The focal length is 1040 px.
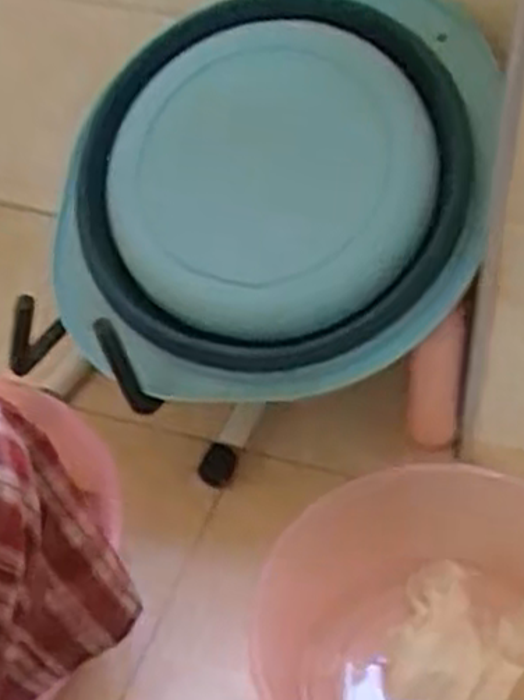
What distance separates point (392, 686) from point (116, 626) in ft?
0.957

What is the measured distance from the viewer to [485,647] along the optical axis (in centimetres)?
78.0

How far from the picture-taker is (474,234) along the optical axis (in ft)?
2.782

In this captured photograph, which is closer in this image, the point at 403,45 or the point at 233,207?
the point at 403,45

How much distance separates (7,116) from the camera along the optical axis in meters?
1.135

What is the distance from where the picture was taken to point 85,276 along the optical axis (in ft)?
2.861

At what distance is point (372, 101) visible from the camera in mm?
857

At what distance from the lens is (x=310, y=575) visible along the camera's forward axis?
2.935ft

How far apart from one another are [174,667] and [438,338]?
0.354 meters

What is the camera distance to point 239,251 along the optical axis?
98.1 cm

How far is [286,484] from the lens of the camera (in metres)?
0.968

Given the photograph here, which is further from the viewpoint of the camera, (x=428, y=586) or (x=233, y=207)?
(x=233, y=207)

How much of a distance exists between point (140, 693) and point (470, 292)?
42.2 centimetres

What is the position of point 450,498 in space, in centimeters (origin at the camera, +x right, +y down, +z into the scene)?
(15.1, 11.9, 83.4)

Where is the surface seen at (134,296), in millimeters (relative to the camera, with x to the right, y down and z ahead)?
(-108, -45, 879)

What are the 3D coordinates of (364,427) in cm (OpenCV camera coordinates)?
(9.6, 7.2, 97.1)

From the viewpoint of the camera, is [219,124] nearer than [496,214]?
No

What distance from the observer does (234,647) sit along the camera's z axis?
2.789 ft

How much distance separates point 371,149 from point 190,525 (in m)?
0.371

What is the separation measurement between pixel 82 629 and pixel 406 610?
13.21 inches

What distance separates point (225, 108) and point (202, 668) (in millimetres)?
488
